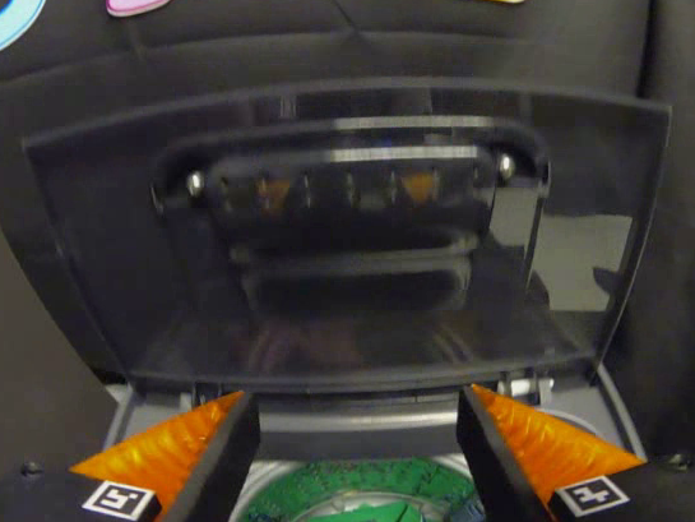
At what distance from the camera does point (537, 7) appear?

Roughly 0.501 metres from the viewpoint.

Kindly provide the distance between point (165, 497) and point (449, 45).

Estimated: 0.666 metres.

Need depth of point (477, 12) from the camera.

About 0.508 metres.

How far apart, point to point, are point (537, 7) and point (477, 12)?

About 0.113 metres apart.

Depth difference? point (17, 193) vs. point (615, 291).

Roughly 0.348 metres.

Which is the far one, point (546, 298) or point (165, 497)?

Point (546, 298) is farther.

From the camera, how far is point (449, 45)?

It's roughly 0.539 metres from the lens.

